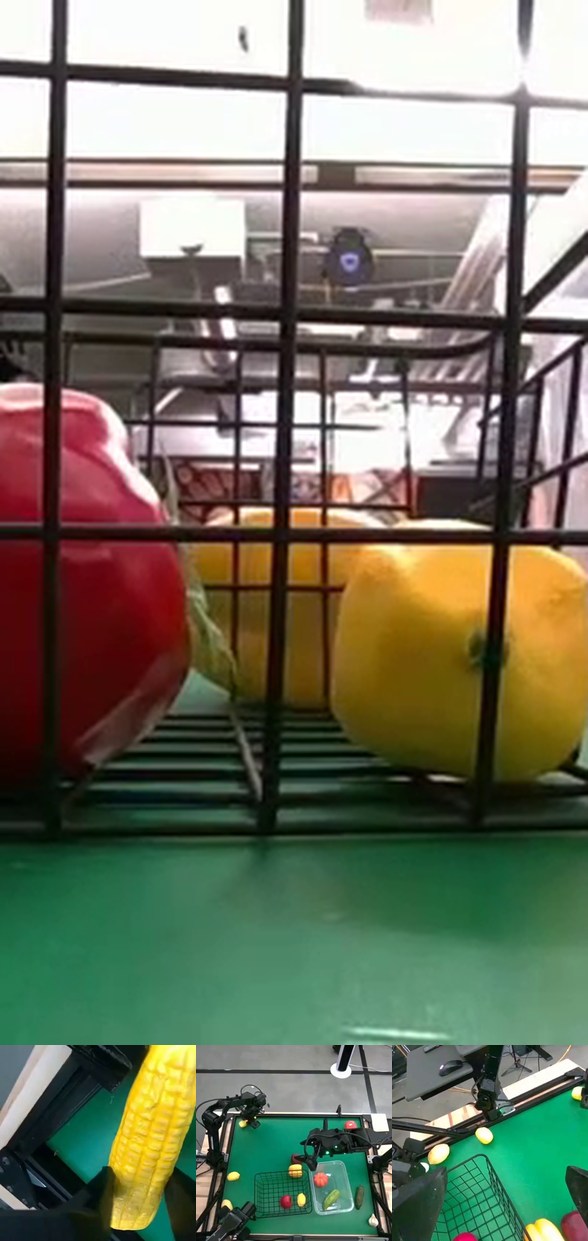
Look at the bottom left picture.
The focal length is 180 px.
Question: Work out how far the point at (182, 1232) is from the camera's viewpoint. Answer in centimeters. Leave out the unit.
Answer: 7.1

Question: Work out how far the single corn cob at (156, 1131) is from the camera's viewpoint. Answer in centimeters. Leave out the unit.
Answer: 7.9

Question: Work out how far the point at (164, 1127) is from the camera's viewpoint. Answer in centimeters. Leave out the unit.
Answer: 7.7

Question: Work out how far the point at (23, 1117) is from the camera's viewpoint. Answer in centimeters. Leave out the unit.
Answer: 15.0

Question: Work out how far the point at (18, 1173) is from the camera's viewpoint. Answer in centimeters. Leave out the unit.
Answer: 16.8

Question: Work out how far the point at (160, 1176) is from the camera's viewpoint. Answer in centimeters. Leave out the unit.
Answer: 8.8

